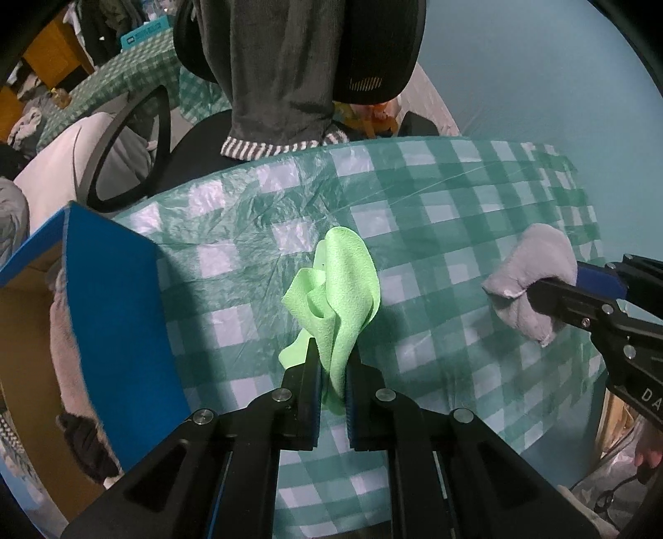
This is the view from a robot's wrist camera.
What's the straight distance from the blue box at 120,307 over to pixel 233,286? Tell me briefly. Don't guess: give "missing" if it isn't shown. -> Roughly 0.093 metres in a straight line.
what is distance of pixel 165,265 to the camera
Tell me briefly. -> 0.191 metres or so.
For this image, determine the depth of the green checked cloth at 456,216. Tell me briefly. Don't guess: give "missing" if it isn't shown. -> I'd estimate 0.216 metres.
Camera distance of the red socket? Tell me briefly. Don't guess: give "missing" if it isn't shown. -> missing
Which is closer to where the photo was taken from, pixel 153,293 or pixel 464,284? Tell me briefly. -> Pixel 153,293 is nearer the lens.
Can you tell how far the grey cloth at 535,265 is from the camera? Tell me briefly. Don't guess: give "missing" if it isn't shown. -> Roughly 0.095 metres from the viewpoint.
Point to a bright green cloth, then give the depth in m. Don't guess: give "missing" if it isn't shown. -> 336,290, 0.105 metres
